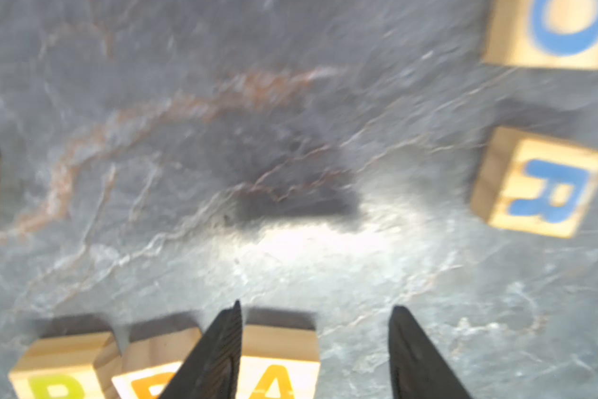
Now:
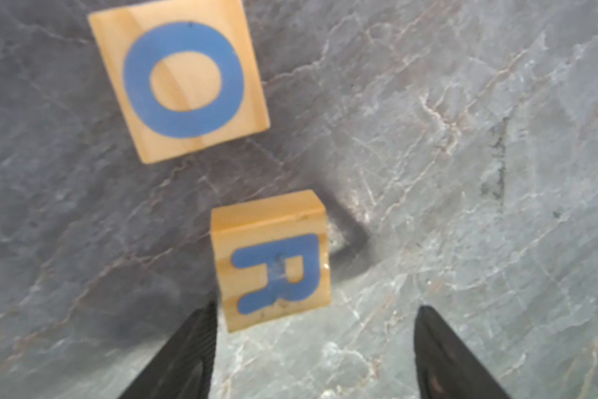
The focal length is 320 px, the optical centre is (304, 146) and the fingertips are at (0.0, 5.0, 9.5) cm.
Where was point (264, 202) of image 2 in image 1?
[544, 136]
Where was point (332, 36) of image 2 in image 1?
out of view
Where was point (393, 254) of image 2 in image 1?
out of view
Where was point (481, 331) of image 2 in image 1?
out of view
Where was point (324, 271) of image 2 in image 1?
[580, 207]
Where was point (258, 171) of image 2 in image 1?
[539, 109]
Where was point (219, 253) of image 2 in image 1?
[520, 156]
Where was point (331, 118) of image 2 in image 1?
out of view
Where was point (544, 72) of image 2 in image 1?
out of view
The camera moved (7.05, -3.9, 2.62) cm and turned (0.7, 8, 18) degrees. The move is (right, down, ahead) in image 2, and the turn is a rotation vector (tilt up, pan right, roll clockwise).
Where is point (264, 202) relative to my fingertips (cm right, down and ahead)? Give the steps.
Same point in image 1: (544, 136)
Lens distortion: small
Without the rotation = (544, 136) rotated by (-0.7, -8, -18) degrees = (468, 80)
Shift in x = 468 - 264 = 204 px
Pixels from centre = 468 - 304 = 164 px
Depth = (focal length * move right - pixels from centre * move ahead) / shift = (320 * 7.05 - 164 * 2.62) / 204 = (2256 - 429.68) / 204 = 1826.32 / 204 = 9.0 cm
Right of the camera = (x - centre x) * depth / focal length = (264 - 304) * 9.0 / 320 = -1.1 cm
Down from the camera = (y - centre y) * depth / focal length = (202 - 146) * 9.0 / 320 = 1.6 cm
From the fingertips = (right, down, depth) - fingertips = (-1.1, 1.6, 9.0) - (0.0, 5.0, 9.5) = (-1.1, -3.4, -0.5) cm
Would the fingertips close on that exact spot? no
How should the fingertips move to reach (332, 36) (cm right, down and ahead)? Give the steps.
Same point in image 1: out of view, so can't triangulate
Depth ≈ 8.9 cm
Right of the camera ≈ 0.8 cm
Down from the camera ≈ -2.9 cm
From the fingertips = (right, down, depth) - fingertips = (0.8, -2.9, 8.9) - (0.0, 5.0, 9.5) = (0.8, -7.9, -0.6) cm
Would the fingertips close on that exact spot? no
